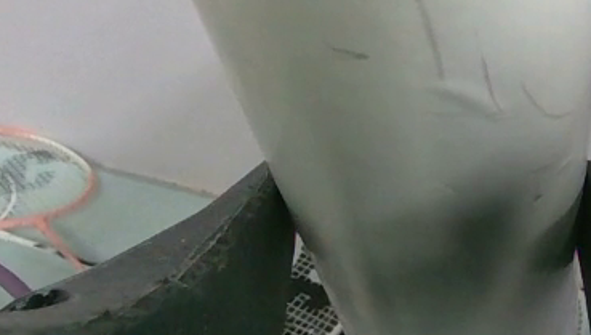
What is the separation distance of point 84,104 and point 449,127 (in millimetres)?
898

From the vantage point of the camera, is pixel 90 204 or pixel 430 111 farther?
pixel 90 204

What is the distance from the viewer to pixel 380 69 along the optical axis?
0.079 m

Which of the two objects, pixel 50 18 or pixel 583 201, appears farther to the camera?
pixel 50 18

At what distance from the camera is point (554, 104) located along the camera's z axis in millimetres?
90

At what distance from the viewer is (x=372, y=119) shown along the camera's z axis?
8.6 cm

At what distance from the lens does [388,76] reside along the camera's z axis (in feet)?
0.263

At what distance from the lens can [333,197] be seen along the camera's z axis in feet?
0.341

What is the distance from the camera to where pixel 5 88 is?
96.3cm

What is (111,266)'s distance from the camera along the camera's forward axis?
0.099m

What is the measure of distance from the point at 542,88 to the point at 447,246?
1.24 inches

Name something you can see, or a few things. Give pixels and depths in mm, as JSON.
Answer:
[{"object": "white shuttle tube", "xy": [396, 26], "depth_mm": 74}]

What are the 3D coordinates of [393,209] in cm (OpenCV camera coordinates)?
(1.4, 0.6, 10.1)

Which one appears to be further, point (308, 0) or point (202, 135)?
point (202, 135)

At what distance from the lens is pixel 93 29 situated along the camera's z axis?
0.875 m

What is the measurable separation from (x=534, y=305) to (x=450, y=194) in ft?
0.144

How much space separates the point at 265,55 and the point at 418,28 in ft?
0.066

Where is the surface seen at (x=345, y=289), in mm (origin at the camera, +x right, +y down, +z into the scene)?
(10, 22, 130)
